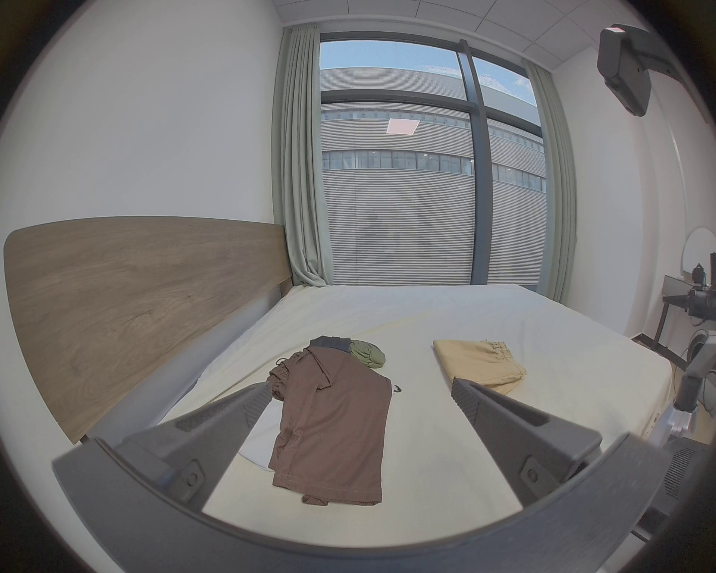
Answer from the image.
1. which one is more distant the point at (534, 272) or the point at (222, 249)
I'd go with the point at (534, 272).
2. Quick one: depth of the point at (219, 392), in mm?
Depth: 411mm.
3. Tell me the distance between the camera and the point at (294, 352). Give it in mm.
Looks like 610mm.
4. quick check: the point at (462, 231) or the point at (271, 280) closer to cam?
That would be the point at (271, 280).
5. what is distance between the point at (271, 280) and the point at (534, 272)
Give it in mm.
About 2296mm, straight-line.
6. From this vantage point, how far off is the point at (303, 122), in mm?
Close to 1101mm.
